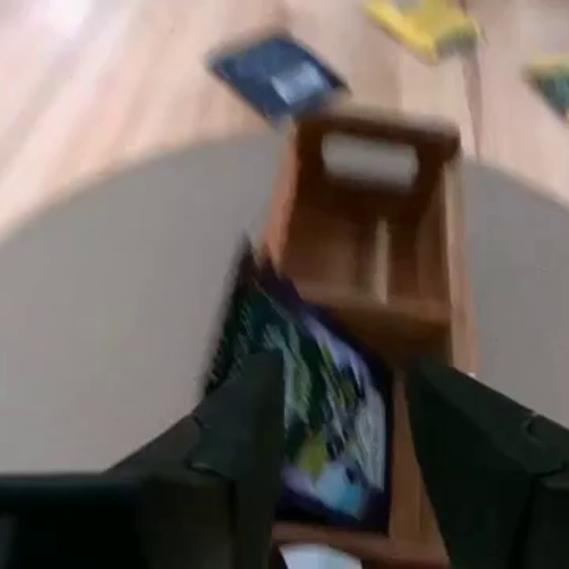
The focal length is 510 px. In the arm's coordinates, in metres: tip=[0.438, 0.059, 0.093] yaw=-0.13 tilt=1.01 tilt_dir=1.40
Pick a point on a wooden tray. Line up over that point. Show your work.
Wooden tray: at (362, 239)
Where the gripper would land: (325, 454)
Gap right in the picture ≈ 0.026 m
Gap up in the picture ≈ 0.118 m
Picture right, in the arm's axes = (cos(yaw), sin(yaw)) = (cos(-0.13), sin(-0.13)) = (0.992, -0.130)
Picture up, in the arm's axes = (-sin(yaw), cos(yaw)) = (0.130, 0.992)
Move = gap right · picture right + gap up · picture up = 0.026 · (0.992, -0.130) + 0.118 · (0.130, 0.992) = (0.041, 0.114) m
Target = tip + move = (0.438, 0.059) + (0.041, 0.114) = (0.479, 0.173) m
Length of the move = √(0.041² + 0.114²) = 0.121 m
Lined up before the move (within 0.02 m)? 0.121 ≥ 0.02, so no
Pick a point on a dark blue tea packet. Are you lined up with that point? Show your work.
Dark blue tea packet: at (274, 71)
Where the gripper would land: (325, 454)
Gap right in the picture ≈ -0.023 m
Gap up in the picture ≈ 0.258 m
Picture right, in the arm's axes = (cos(yaw), sin(yaw)) = (cos(-0.13), sin(-0.13)) = (0.992, -0.130)
Picture up, in the arm's axes = (-sin(yaw), cos(yaw)) = (0.130, 0.992)
Move = gap right · picture right + gap up · picture up = -0.023 · (0.992, -0.130) + 0.258 · (0.130, 0.992) = (0.011, 0.259) m
Target = tip + move = (0.438, 0.059) + (0.011, 0.259) = (0.449, 0.318) m
Length of the move = √(0.011² + 0.259²) = 0.259 m
Lined up (within 0.02 m)? 0.259 ≥ 0.02, so no
